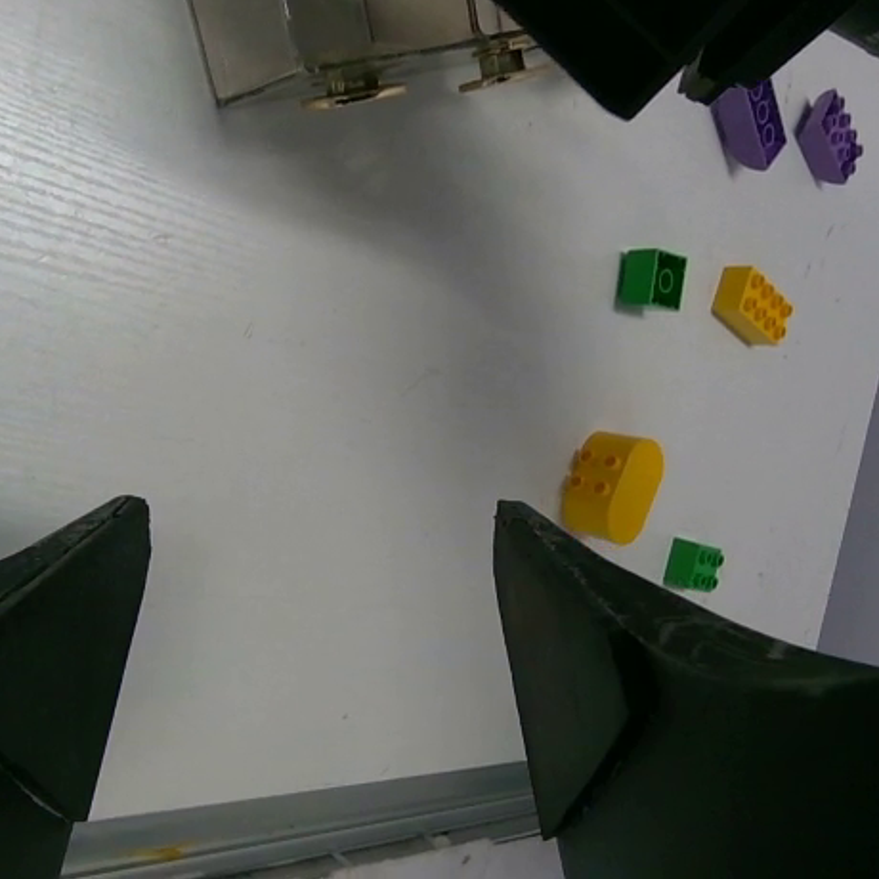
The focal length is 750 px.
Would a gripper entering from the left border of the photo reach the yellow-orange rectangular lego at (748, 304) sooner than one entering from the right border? No
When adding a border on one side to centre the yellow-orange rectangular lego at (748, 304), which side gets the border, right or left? Right
